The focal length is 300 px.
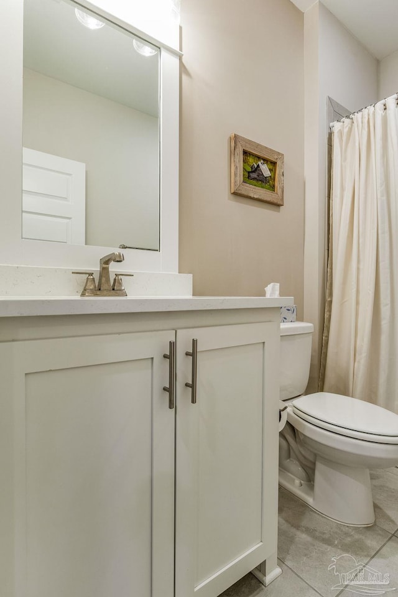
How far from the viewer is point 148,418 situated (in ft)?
2.25

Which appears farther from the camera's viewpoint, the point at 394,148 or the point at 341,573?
the point at 394,148

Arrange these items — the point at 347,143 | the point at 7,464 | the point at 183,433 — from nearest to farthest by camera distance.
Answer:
the point at 7,464 → the point at 183,433 → the point at 347,143

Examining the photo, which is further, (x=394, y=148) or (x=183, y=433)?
(x=394, y=148)

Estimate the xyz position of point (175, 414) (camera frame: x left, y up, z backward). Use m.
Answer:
(0.06, -0.28, -0.72)

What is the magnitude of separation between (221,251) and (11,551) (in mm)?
1204

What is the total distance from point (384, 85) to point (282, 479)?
2.69m

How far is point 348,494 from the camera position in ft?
3.99

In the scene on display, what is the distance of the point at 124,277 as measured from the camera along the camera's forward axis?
1.12 meters

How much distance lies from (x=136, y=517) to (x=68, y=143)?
1120 millimetres

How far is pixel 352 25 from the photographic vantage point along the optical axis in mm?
1922

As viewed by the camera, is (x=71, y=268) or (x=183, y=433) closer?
(x=183, y=433)

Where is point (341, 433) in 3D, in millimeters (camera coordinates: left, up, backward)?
(-521, -493, -1107)

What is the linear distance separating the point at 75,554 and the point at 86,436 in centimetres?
24

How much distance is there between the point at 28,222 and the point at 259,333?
792mm

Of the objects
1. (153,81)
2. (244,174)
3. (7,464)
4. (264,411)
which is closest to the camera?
(7,464)

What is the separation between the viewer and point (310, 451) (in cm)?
142

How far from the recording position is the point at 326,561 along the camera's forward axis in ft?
3.45

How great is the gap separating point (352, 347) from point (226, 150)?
1.24m

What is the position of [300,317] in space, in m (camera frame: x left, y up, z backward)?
(-0.62, -0.12, -1.86)

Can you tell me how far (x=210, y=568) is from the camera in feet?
2.66

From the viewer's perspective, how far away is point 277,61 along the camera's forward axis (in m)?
1.67

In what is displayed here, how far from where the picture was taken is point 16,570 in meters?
0.55
